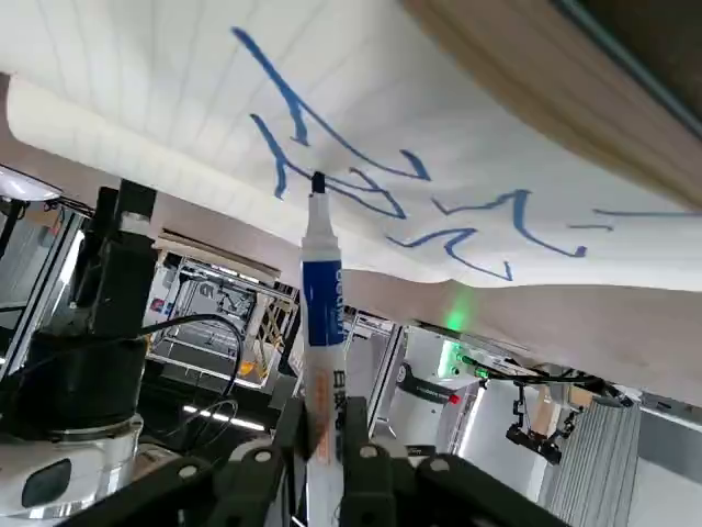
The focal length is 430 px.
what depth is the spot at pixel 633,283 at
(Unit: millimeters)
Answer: 141 millimeters
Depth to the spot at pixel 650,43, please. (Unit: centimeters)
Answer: 5.6 centimeters
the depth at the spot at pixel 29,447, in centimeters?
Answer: 25.5 centimeters
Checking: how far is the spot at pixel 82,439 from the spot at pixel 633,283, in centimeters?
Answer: 32.3 centimeters
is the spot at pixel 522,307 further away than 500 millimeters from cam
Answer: No
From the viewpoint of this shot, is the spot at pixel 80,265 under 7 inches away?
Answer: No
